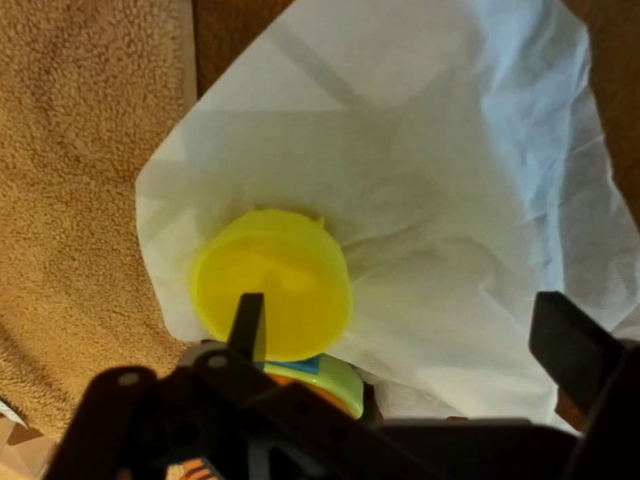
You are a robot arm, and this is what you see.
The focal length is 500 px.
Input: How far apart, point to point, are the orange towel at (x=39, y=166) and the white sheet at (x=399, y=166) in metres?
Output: Roughly 0.142 m
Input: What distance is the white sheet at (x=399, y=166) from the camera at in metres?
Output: Roughly 0.171 m
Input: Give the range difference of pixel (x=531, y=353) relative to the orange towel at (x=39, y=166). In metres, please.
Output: Roughly -0.033 m
